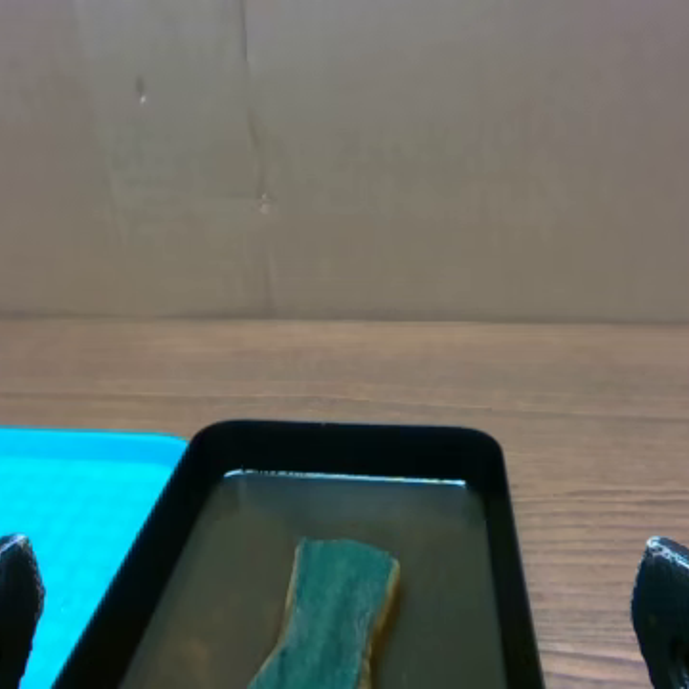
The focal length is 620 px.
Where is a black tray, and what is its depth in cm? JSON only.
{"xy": [494, 555], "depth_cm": 33.0}
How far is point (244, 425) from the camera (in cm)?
39.5
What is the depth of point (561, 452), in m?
0.422
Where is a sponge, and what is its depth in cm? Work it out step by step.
Location: (337, 603)
Edges: (289, 610), (378, 638)
Apparent span = sqrt((378 - 289)^2 + (638 - 610)^2) = 93 px
Actual span ≈ 4.0 cm
Depth = focal length * actual span / apparent span = 620 * 4.0 / 93 = 26.7 cm
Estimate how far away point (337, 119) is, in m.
0.560
